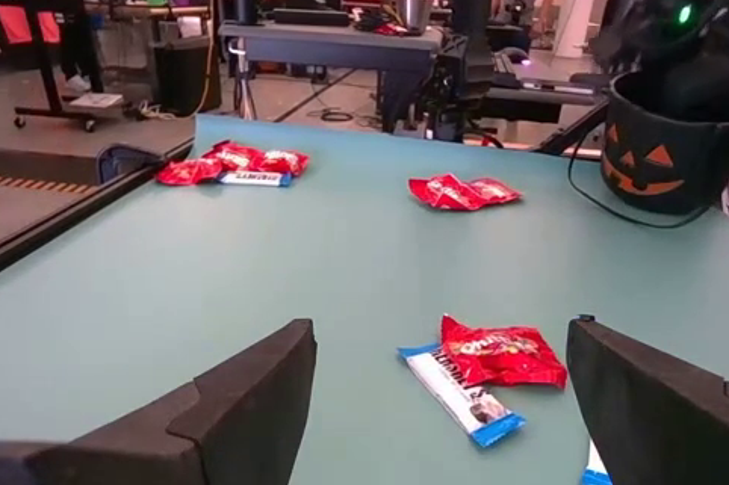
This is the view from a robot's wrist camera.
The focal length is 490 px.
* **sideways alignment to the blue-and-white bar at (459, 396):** 26 mm right
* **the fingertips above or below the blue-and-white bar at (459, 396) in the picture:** Above
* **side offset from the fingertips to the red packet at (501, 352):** 58 mm right
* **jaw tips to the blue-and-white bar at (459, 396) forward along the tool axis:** 156 mm
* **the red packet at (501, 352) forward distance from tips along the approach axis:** 192 mm
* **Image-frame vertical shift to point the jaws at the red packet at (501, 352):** Down
